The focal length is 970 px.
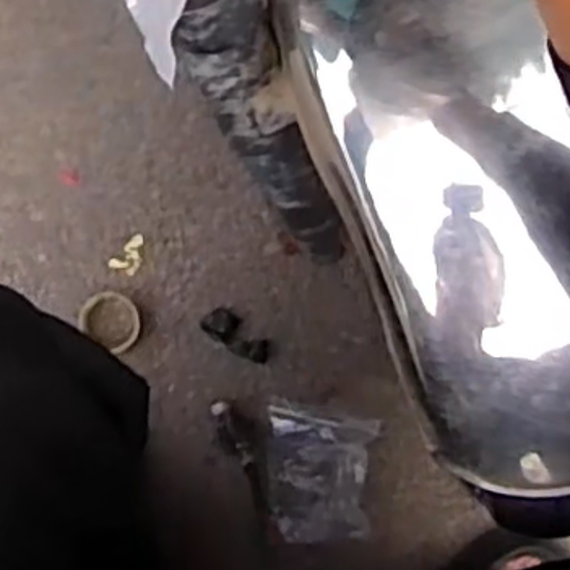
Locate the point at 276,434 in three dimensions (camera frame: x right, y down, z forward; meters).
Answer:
(-0.007, 0.129, 0.841)

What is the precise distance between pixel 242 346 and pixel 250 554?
178mm

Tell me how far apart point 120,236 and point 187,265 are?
6.6cm

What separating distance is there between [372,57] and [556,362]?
15.2 centimetres

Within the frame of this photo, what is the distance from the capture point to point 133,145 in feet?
2.836

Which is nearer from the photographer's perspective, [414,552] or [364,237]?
[364,237]

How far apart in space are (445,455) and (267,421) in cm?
44.2

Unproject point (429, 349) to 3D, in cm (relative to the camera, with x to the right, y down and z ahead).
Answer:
(5.8, 2.6, 39.3)

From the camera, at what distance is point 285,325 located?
33.88 inches

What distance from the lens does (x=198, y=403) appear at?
2.803 ft

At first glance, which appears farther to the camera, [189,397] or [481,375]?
[189,397]

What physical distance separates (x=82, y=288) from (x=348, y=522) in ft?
1.009

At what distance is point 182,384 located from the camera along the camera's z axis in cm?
85.6

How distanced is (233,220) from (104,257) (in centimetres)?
12.0

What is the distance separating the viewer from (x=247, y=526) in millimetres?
840

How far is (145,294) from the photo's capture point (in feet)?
2.817

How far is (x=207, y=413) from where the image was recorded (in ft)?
2.800

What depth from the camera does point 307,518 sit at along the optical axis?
2.744 feet

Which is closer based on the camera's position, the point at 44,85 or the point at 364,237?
the point at 364,237

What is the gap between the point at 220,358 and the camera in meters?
0.852

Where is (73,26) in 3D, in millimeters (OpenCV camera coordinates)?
(-190, -232, 864)
